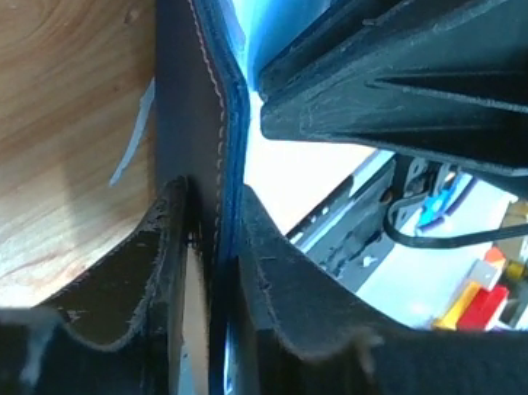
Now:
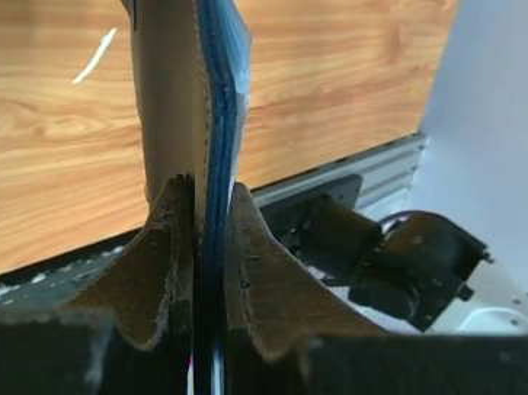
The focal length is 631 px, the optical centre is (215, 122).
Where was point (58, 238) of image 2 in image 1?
hidden
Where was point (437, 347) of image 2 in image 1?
on the gripper
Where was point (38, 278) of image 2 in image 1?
hidden
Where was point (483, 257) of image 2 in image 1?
out of view
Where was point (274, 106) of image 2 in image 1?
hidden
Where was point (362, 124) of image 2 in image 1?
out of view
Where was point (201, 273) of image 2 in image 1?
on the gripper
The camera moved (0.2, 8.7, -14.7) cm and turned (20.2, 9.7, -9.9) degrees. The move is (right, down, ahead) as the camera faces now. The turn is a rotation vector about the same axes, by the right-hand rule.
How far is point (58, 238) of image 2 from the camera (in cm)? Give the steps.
Match in image 1: hidden, so can't triangulate
Estimated depth ≈ 33.2 cm
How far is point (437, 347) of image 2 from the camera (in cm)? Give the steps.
Match in image 1: it moves with the camera, so can't triangulate
Estimated depth ≈ 3.3 cm
